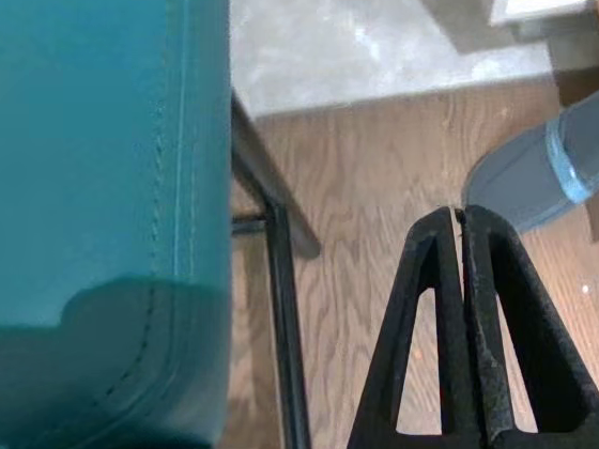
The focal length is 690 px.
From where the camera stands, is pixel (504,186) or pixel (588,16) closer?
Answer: Pixel (504,186)
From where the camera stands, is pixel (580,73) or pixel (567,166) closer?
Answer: Pixel (567,166)
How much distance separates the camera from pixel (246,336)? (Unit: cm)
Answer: 79.4 cm
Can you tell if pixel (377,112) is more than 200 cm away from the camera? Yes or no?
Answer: No
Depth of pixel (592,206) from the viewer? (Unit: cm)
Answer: 78.6 cm
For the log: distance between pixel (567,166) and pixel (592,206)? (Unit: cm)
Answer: 11.9 cm
